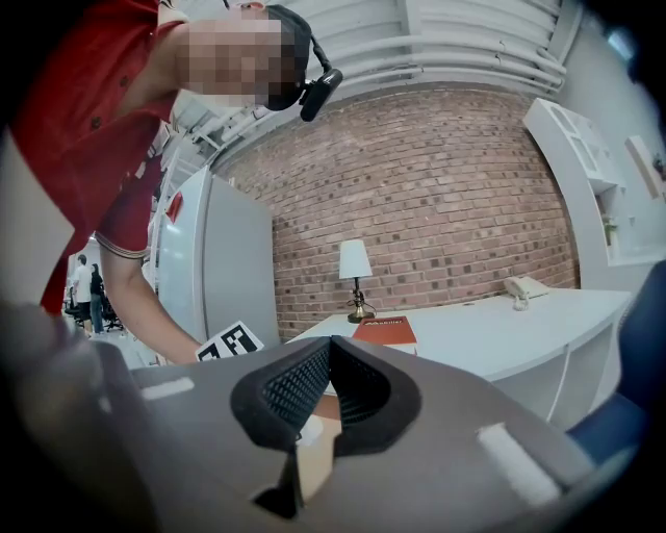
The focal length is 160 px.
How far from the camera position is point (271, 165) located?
1.228 metres

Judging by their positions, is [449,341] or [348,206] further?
[348,206]

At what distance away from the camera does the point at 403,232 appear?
2.732 ft

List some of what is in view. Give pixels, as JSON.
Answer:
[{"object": "telephone", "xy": [520, 289]}]

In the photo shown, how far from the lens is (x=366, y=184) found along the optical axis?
3.029 feet

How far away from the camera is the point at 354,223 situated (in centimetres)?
93.1

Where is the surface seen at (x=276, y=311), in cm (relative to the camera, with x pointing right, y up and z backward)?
(-41.8, -35.3, -106.9)

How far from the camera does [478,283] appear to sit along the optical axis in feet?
2.187

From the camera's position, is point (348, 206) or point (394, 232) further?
point (348, 206)

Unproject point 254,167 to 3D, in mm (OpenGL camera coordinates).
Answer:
(-785, 946, -1310)

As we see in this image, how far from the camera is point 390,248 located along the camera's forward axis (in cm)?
85.0

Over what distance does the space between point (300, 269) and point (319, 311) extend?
308 mm

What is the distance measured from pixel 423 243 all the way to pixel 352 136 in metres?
0.924

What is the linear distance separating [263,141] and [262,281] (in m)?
1.487

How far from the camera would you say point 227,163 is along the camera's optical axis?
1.521 m

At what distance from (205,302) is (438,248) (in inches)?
45.17

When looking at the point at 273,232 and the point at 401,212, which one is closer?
the point at 401,212

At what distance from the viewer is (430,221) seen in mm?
784
